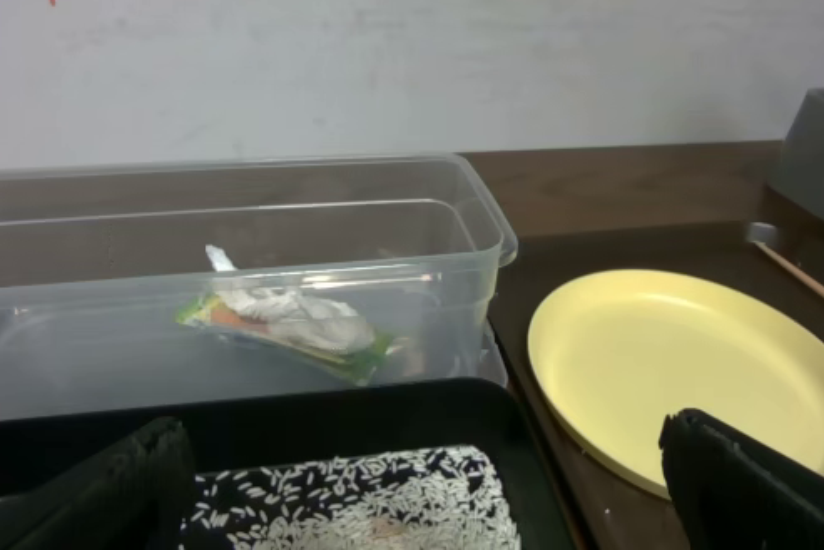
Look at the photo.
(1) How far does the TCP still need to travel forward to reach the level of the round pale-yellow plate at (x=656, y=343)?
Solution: ~21.9cm
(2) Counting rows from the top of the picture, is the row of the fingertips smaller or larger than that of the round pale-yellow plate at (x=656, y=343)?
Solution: larger
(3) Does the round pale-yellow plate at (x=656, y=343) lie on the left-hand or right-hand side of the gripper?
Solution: right
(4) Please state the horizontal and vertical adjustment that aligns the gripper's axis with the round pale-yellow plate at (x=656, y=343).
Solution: right 15.1cm, down 13.7cm
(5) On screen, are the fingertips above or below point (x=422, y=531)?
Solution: above
